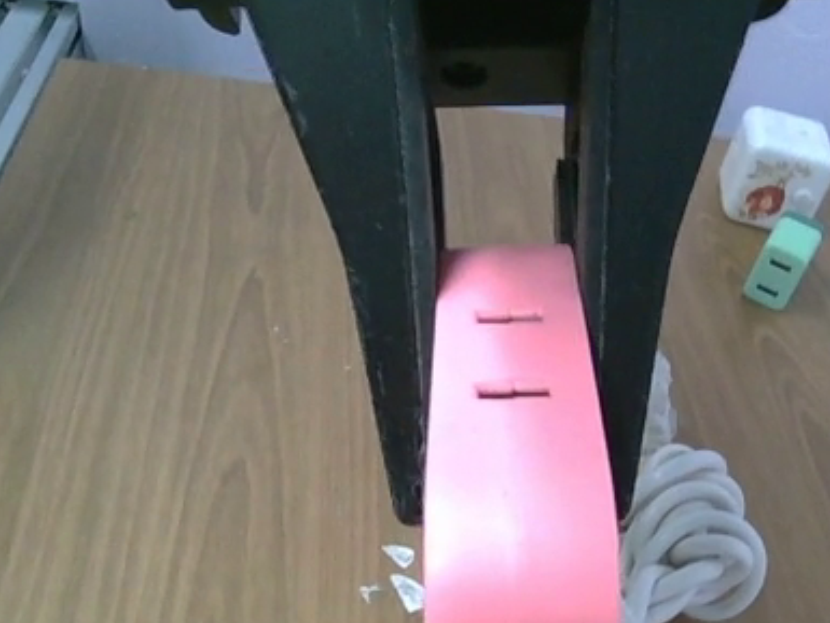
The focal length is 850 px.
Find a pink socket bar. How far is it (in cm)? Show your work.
Pixel: (520, 548)
Edge pixels: (422, 552), (618, 546)
Apparent span = sqrt((618 - 422)^2 + (552 - 546)^2) = 196 px
True span ≈ 1.7 cm
Depth = focal length * true span / apparent span = 850 * 1.7 / 196 = 7.4 cm
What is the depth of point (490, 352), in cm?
9.0
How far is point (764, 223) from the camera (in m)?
0.548
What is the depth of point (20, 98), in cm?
49.2
